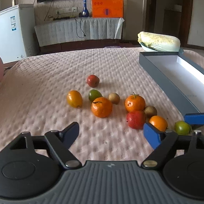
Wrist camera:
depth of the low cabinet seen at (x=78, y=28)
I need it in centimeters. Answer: 155.6 centimeters
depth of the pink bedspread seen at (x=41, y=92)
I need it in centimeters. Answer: 32.1 centimeters
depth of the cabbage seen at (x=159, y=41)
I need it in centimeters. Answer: 48.2 centimeters
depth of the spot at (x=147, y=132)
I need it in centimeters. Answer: 12.6 centimeters
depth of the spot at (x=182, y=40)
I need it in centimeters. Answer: 221.0 centimeters
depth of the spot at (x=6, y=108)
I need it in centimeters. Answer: 27.2 centimeters
